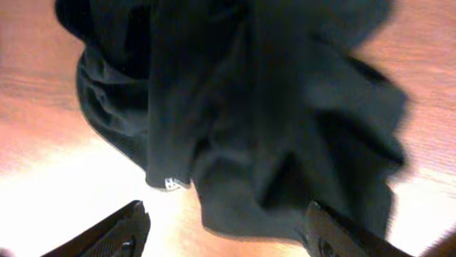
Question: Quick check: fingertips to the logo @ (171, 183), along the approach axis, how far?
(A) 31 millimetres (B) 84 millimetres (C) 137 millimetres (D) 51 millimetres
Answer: (B) 84 millimetres

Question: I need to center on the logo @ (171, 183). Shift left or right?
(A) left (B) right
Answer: (A) left

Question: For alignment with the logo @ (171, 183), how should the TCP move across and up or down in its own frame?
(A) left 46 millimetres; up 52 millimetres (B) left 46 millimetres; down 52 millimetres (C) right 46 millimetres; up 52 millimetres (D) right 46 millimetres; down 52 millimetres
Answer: (B) left 46 millimetres; down 52 millimetres

